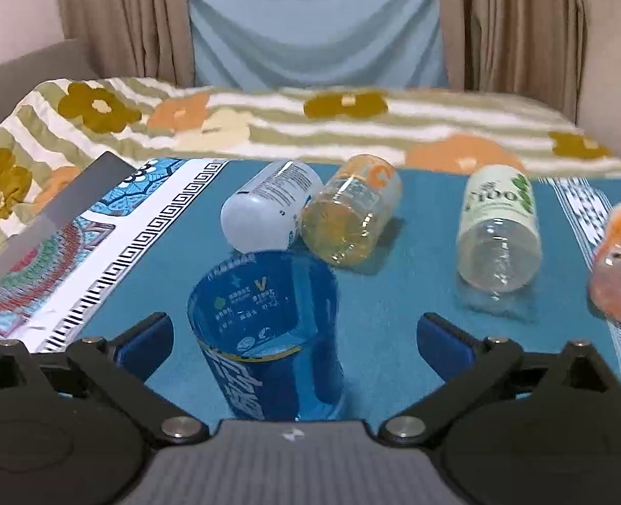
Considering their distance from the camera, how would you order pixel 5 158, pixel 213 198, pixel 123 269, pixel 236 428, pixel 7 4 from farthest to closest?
1. pixel 7 4
2. pixel 5 158
3. pixel 213 198
4. pixel 123 269
5. pixel 236 428

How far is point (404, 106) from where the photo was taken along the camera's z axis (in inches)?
41.16

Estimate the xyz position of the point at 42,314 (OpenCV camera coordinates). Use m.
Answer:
(-0.230, 0.058, 0.267)

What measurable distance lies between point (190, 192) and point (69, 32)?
1663mm

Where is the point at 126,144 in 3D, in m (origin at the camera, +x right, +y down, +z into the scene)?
(-0.565, -0.325, 1.041)

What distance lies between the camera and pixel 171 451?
5.0cm

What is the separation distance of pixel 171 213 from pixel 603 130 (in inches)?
52.54

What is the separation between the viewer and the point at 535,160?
30.39 inches

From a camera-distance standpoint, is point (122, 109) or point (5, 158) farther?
point (122, 109)

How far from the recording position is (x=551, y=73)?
45.82 inches

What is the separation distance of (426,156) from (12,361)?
874 mm

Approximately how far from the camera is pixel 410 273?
279 mm

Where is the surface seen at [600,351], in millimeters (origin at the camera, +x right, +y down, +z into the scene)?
(197, 71, 196)

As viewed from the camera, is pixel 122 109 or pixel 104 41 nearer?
pixel 122 109

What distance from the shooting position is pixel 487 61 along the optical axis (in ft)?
4.025

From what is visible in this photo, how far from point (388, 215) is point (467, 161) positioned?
612 millimetres

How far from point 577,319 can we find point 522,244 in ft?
0.253

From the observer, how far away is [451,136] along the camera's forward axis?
89.6cm

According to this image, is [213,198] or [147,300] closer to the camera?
[147,300]

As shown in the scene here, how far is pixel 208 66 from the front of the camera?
1566mm

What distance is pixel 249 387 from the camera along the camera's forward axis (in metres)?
0.146

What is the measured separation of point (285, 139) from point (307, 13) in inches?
31.70

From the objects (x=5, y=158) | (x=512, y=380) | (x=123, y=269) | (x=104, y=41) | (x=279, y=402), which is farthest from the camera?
(x=104, y=41)
